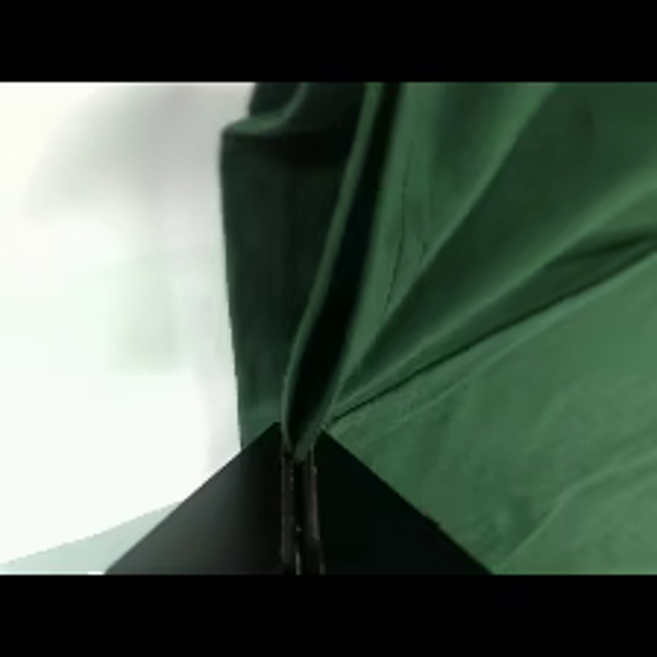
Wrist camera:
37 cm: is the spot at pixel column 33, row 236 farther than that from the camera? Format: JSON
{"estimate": false}
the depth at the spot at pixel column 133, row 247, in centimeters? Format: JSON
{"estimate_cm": 16.6}
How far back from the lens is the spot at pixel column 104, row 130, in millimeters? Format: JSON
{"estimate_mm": 149}
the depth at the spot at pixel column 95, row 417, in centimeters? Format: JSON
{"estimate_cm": 18.4}
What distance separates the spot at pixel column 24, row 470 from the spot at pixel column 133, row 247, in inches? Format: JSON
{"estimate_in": 2.6}
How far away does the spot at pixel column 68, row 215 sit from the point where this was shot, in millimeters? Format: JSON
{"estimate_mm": 155}
